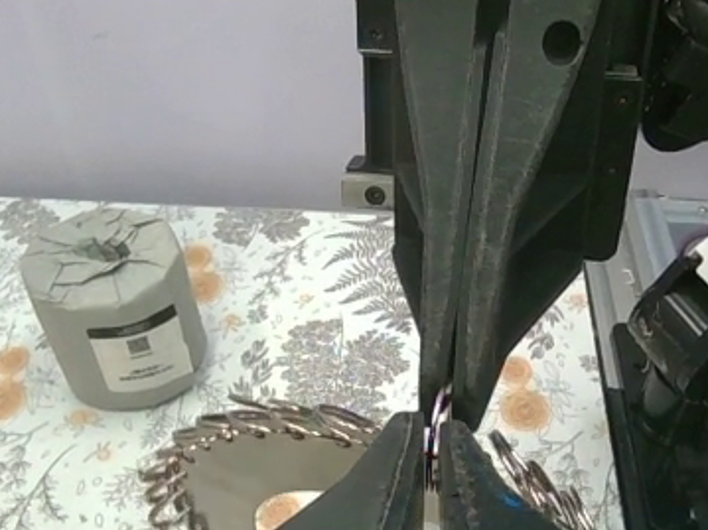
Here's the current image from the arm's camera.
Query: Hey, which is nearer the camera, the surface at (592, 71) or the surface at (703, 10)? Reply in plain English.
Result: Going with the surface at (592, 71).
Query: For this image, determine the depth of the surface at (196, 144). In millimetres, please. Reply in plain English.
Result: Roughly 782 millimeters from the viewpoint.
Query: the depth at the surface at (2, 10), in millimetres? Reply in plain English.
Result: I'd say 714 millimeters.
Query: How far are the surface at (300, 339) and the surface at (610, 150) from each other, in millimetres? Reply in plain English.
Result: About 484 millimeters.
Query: Out of the surface at (610, 150) and the surface at (300, 339), which one is the farther away? Reply in plain English.
Result: The surface at (300, 339) is farther.
Query: The surface at (162, 505) is less than 230 millimeters from camera, true? Write 1 for yes and 0 for no.
Result: 0
